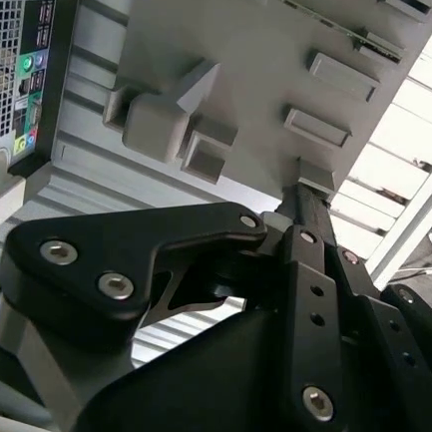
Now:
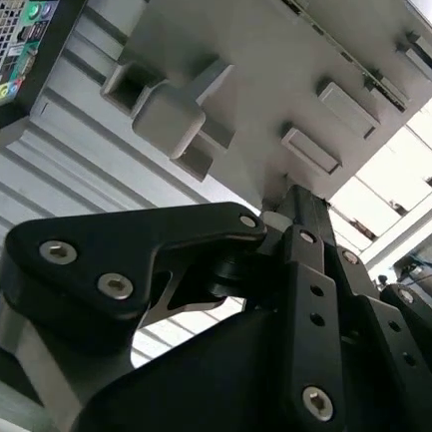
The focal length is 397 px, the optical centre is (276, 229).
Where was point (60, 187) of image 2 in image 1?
hidden
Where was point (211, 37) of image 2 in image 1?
[191, 42]
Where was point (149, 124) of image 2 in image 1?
[135, 136]
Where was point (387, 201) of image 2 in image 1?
[410, 160]
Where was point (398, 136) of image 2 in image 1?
[403, 90]
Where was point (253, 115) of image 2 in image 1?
[251, 107]
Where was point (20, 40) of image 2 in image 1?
[23, 93]
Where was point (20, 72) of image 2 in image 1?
[32, 122]
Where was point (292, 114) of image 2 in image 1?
[289, 95]
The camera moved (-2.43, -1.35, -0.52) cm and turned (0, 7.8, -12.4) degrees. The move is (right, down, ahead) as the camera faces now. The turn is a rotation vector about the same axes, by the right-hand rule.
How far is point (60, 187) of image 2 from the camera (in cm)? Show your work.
In image 1: hidden, so can't triangulate
Estimated depth ≈ 38.7 cm
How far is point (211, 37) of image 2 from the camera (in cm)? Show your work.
In image 1: (191, 42)
Lens distortion: small
Without the rotation = (191, 42) rotated by (0, -7.8, 12.4) degrees = (177, 16)
Shift in x = 177 - 211 = -34 px
Pixels from centre = 177 - 276 = -99 px
Depth = (focal length * move right - pixels from centre * move ahead) / shift = (397 * (-2.43) - (-99) * (-0.52)) / (-34) = (-964.71 - 51.48) / (-34) = -1016.19 / (-34) = 29.9 cm
